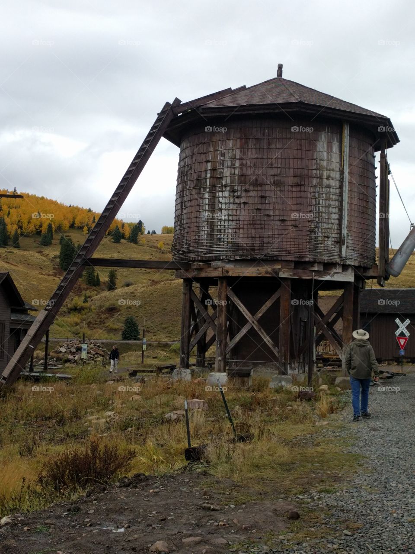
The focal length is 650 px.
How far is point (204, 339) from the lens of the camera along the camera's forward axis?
22.5 metres

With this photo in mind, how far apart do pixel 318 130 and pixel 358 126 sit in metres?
1.48

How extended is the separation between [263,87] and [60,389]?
11129 millimetres

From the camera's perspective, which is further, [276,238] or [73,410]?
[276,238]

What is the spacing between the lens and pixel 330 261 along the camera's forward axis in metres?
18.4

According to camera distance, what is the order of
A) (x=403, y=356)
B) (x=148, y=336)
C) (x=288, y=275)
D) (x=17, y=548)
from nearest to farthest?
(x=17, y=548)
(x=288, y=275)
(x=403, y=356)
(x=148, y=336)

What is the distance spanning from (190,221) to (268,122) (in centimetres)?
371

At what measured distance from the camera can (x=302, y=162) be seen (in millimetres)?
18422

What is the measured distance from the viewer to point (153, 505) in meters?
6.40

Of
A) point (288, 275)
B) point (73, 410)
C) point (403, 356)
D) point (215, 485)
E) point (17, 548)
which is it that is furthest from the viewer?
point (403, 356)

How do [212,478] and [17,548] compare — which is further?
[212,478]

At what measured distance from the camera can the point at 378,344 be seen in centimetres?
3316

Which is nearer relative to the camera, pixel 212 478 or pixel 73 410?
pixel 212 478

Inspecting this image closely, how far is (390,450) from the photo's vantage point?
887cm

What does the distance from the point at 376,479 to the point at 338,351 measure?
12.1 meters

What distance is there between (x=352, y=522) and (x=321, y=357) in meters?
26.1

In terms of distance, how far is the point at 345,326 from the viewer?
63.4 feet

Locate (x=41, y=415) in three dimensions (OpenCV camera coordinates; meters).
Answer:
(-3.67, 3.05, 14.29)

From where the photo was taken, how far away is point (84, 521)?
5969 mm

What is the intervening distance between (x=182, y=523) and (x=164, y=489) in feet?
4.57

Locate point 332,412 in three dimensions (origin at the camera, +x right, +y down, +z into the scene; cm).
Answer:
(254, 275, 1311)

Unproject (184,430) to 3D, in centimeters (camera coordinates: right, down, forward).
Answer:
(-38, 251, 1056)

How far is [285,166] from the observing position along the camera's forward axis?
18.4 metres
